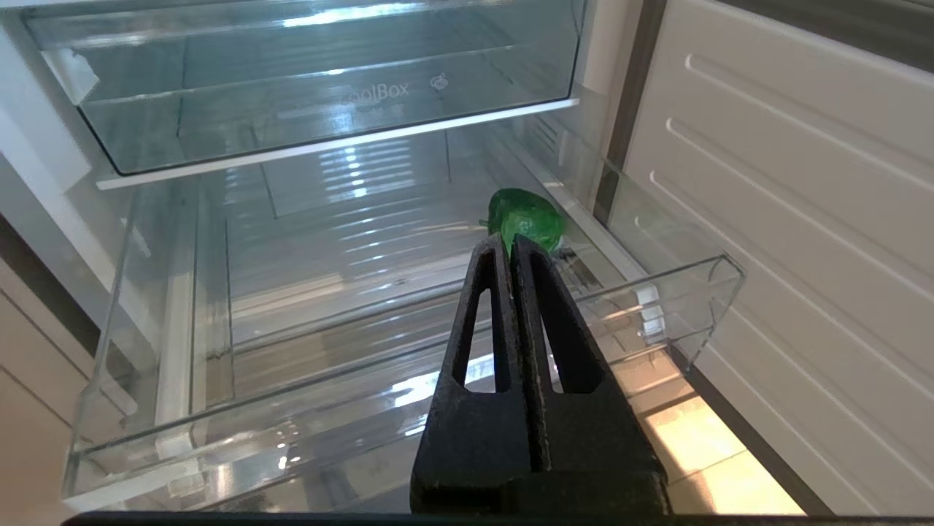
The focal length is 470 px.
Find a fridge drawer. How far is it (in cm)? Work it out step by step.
Position in the image: (202, 81)
Endpoints: (66, 89), (572, 74)
Apparent span = sqrt((572 - 66)**2 + (89 - 74)**2) = 506 px
Physical span ~ 43.5 cm
Depth = focal length * physical span / apparent span = 470 * 43.5 / 506 = 40.4 cm
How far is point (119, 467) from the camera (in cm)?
23.9
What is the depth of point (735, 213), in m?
0.372
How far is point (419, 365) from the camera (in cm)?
29.7
